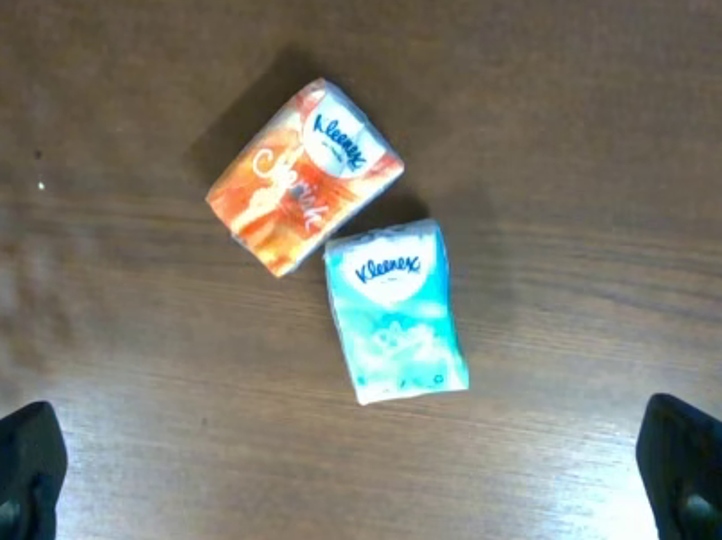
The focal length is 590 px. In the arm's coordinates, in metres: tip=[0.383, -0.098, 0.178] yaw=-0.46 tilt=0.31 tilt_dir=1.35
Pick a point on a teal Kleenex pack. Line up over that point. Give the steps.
Teal Kleenex pack: pixel (387, 266)
Where the gripper would land: (381, 246)
Offset right in the image ≈ 0.003 m
Offset up in the image ≈ -0.008 m
Image right, in the arm's axes = (cos(yaw), sin(yaw)) = (cos(-0.46), sin(-0.46)) = (0.896, -0.444)
Image up, in the arm's axes = (-sin(yaw), cos(yaw)) = (0.444, 0.896)
Move = offset right · image right + offset up · image up = 0.003 · (0.896, -0.444) + (-0.008) · (0.444, 0.896) = (-0.001, -0.009) m
New position = tip + move = (0.383, -0.098) + (-0.001, -0.009) = (0.382, -0.107) m
Distance to move = √((-0.001)² + (-0.009)²) = 0.009 m
Lined up to begin with (within 0.02 m)? 0.009 < 0.02, so yes
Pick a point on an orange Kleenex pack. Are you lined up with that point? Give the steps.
Orange Kleenex pack: pixel (315, 167)
Where the gripper would land: (381, 246)
Offset right in the image ≈ -0.030 m
Offset up in the image ≈ 0.033 m
Image right, in the arm's axes = (cos(yaw), sin(yaw)) = (cos(-0.46), sin(-0.46)) = (0.896, -0.444)
Image up, in the arm's axes = (-sin(yaw), cos(yaw)) = (0.444, 0.896)
Move = offset right · image right + offset up · image up = -0.030 · (0.896, -0.444) + 0.033 · (0.444, 0.896) = (-0.012, 0.043) m
New position = tip + move = (0.383, -0.098) + (-0.012, 0.043) = (0.371, -0.055) m
Distance to move = √((-0.012)² + 0.043²) = 0.045 m
Lined up (within 0.02 m)? 0.045 ≥ 0.02, so no
